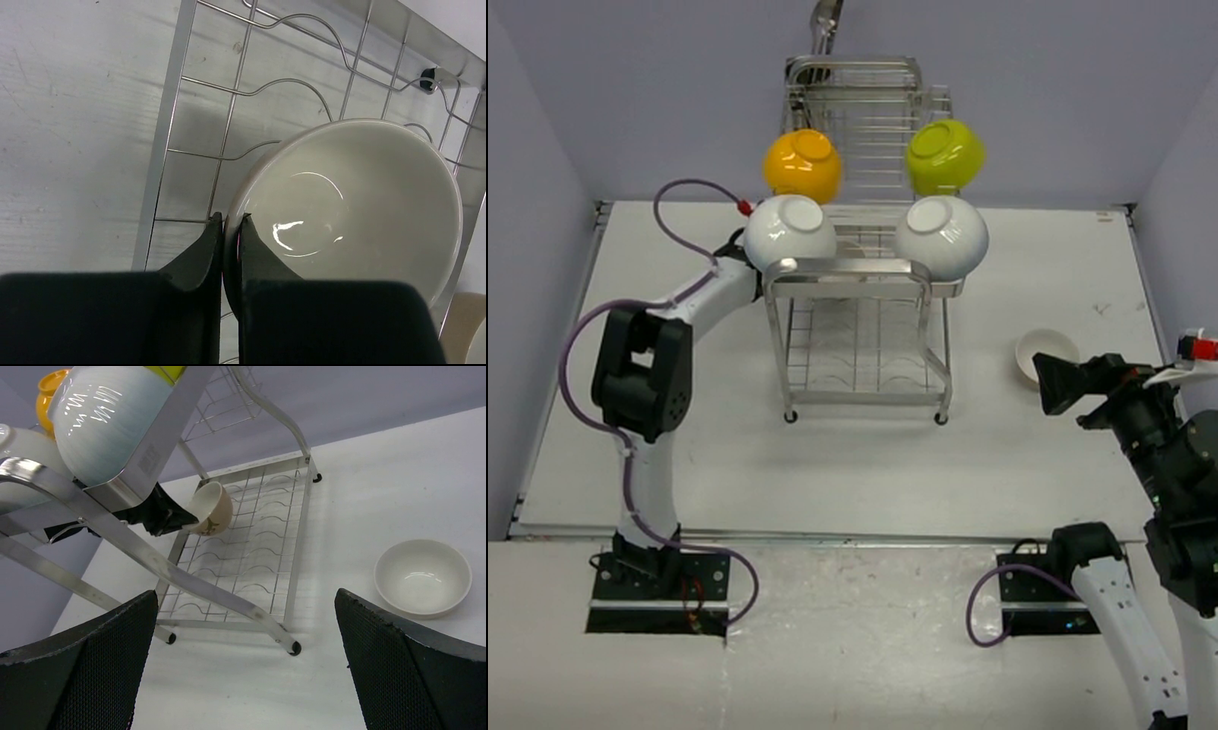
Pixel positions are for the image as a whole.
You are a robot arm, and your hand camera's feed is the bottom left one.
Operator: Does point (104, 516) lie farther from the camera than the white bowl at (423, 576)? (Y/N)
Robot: N
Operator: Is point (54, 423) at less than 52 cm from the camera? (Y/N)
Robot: Y
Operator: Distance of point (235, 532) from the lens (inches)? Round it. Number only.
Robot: 27
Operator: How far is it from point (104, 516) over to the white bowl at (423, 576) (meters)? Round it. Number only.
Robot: 0.43
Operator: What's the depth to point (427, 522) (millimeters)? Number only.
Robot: 493
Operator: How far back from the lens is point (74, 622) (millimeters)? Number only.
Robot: 769
